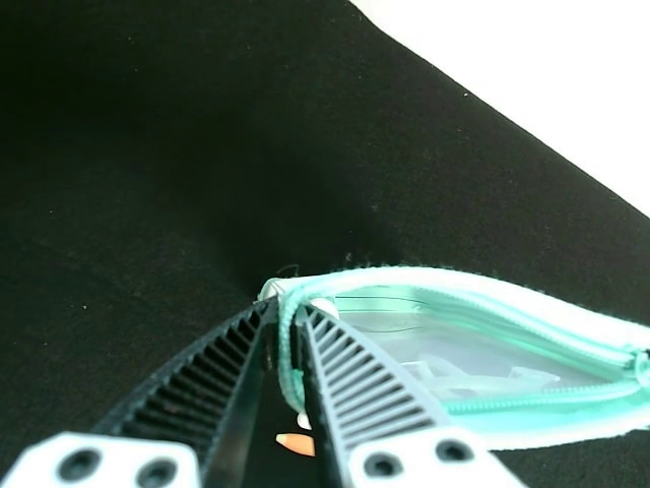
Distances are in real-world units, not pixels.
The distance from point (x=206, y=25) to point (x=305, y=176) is 10.6 centimeters.
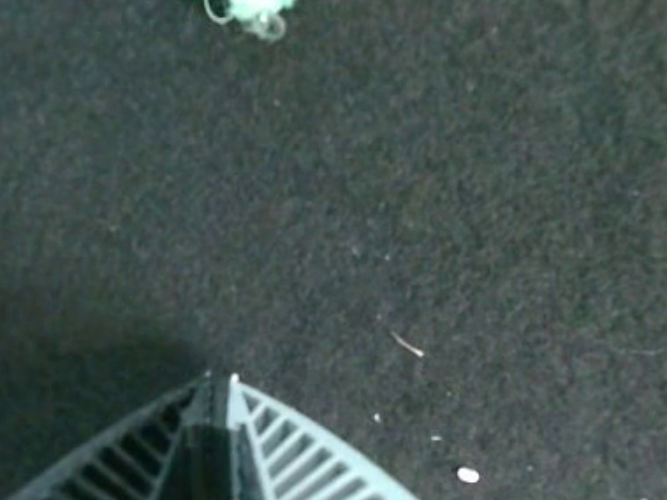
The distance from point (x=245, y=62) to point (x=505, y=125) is 5.0 centimeters.
